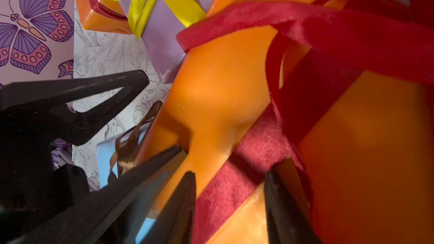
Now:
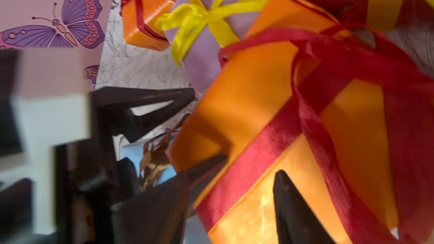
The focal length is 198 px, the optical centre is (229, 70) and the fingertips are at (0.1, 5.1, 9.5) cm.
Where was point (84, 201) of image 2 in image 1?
out of view
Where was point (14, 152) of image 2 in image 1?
out of view
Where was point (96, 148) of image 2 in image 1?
out of view
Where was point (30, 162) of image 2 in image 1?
out of view
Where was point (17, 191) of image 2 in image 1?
out of view
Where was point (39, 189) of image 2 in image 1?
out of view
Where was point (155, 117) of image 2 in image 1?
[102, 111]
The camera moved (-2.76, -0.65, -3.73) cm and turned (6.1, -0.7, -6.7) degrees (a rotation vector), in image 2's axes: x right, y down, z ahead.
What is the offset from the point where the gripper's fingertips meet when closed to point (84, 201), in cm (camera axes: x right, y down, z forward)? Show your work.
In image 1: out of view, so can't triangulate
Estimated depth ≈ 11.7 cm
Right of the camera ≈ -8.6 cm
Down from the camera ≈ 7.3 cm
From the fingertips = (right, down, depth) - fingertips = (-8.6, 7.3, 11.7) - (0.1, 5.1, 9.5) = (-8.7, 2.2, 2.2) cm
Would closing now pinch that exact spot? no
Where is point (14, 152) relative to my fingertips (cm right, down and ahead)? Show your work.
In image 1: out of view, so can't triangulate
Estimated depth ≈ 7.8 cm
Right of the camera ≈ -8.5 cm
Down from the camera ≈ 3.0 cm
From the fingertips = (right, down, depth) - fingertips = (-8.5, 3.0, 7.8) - (0.1, 5.1, 9.5) = (-8.6, -2.1, -1.7) cm
Would closing now pinch that exact spot? no
